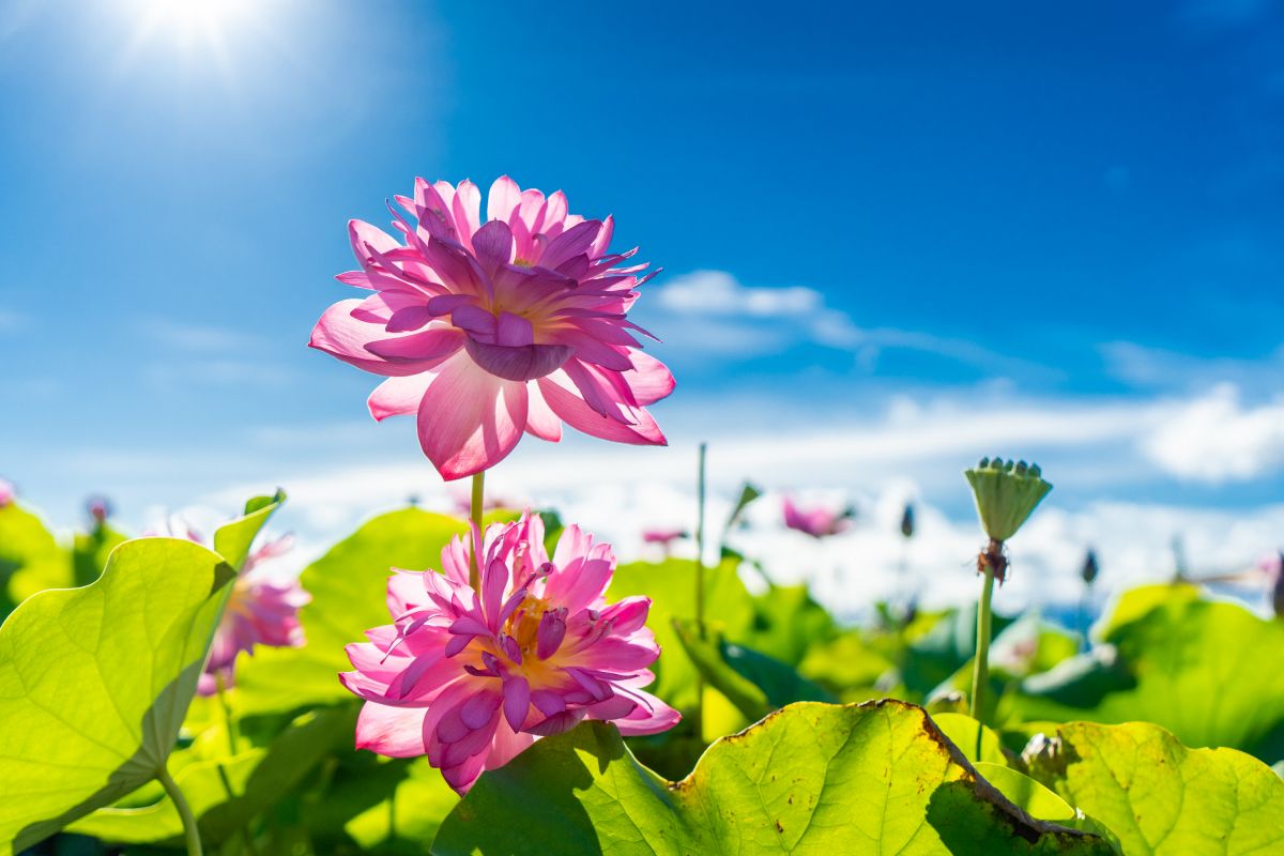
The lower lotus flower seen at [505, 655] width in cm? Leave out the unit. 17
Camera distance of the upper lotus flower seen at [494, 325] in cm? Leave out the unit. 78
How much is the width of the upper lotus flower seen at [494, 325] in cm? Leave out the unit. 20
Tell me the distance from the viewpoint to the lower lotus flower seen at [505, 655]. (Unit: cm) Leave out the unit. 78
